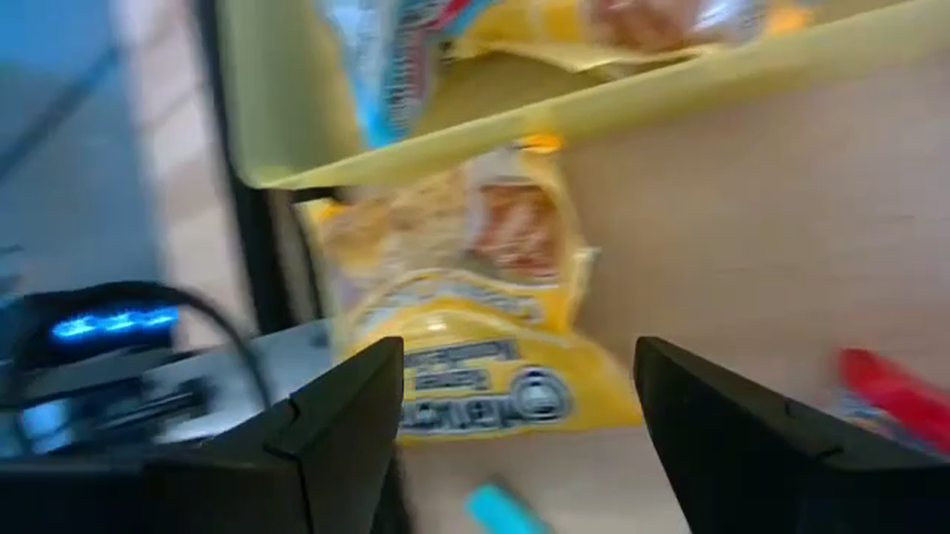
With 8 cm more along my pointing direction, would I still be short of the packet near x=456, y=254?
No
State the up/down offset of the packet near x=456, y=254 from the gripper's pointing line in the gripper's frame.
0.4 cm up
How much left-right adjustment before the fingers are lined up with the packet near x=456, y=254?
1.8 cm left
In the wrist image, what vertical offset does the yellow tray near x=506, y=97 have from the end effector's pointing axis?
5.6 cm up
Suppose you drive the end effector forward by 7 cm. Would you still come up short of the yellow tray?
Yes
